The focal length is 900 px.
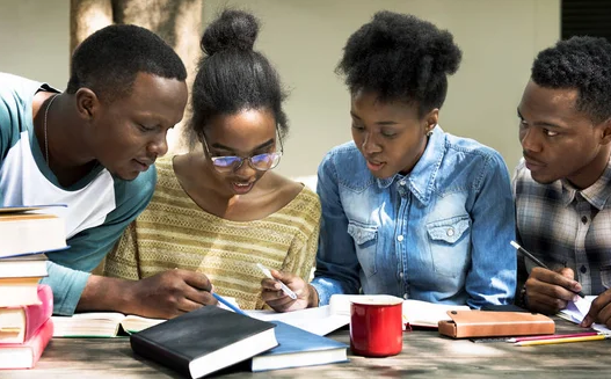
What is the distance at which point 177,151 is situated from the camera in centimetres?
410

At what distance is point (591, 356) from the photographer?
7.37 ft

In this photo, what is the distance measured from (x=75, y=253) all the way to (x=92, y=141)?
0.47m

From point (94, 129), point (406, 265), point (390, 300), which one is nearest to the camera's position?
point (390, 300)

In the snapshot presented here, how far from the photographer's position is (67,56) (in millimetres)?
6988

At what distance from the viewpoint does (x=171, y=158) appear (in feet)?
11.2

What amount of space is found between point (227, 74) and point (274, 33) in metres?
3.84

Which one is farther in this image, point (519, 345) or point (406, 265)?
point (406, 265)

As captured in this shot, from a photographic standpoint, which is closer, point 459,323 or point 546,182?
point 459,323

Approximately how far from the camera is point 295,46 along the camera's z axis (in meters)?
6.96

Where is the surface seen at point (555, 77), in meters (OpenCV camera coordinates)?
(0.88, -0.39, 3.13)

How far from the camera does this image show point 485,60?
7105mm

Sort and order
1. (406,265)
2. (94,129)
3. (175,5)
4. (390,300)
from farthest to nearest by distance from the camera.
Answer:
(175,5), (406,265), (94,129), (390,300)

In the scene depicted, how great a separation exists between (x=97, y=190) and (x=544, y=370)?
1.55 meters

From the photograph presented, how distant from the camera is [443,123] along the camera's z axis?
23.3 ft

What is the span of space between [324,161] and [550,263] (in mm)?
943

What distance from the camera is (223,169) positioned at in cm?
302

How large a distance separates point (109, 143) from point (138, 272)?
0.71 m

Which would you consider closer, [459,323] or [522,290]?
[459,323]

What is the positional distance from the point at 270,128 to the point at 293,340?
41.9 inches

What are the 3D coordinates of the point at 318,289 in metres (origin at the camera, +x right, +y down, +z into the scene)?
(0.05, 0.35, 3.16)

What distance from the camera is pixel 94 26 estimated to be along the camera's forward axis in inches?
159

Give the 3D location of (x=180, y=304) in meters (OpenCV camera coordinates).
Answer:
(-0.36, 0.33, 2.59)
